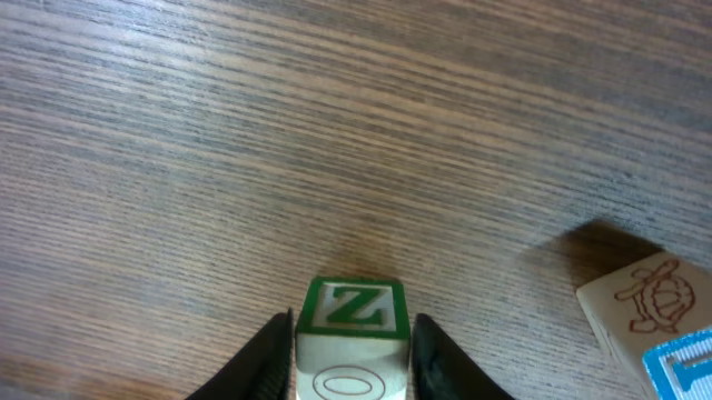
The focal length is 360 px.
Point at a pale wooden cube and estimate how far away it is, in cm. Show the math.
Location: (352, 323)
Endpoints: (296, 338), (408, 338)
Size in pixels = 408 - 296 = 112 px
True size ≈ 2.8 cm
Depth = focal length * true size / size in pixels = 360 * 2.8 / 112 = 9.0 cm
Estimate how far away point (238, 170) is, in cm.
11.1
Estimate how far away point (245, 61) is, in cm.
10.2
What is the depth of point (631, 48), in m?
0.095
